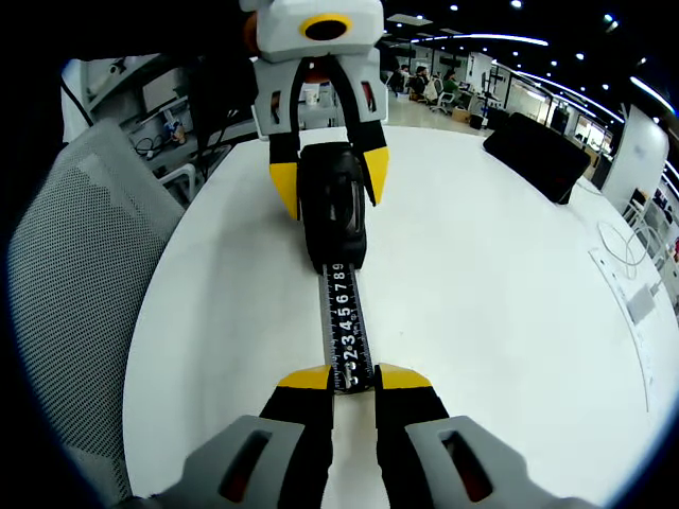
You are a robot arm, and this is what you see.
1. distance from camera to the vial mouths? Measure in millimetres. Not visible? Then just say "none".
none
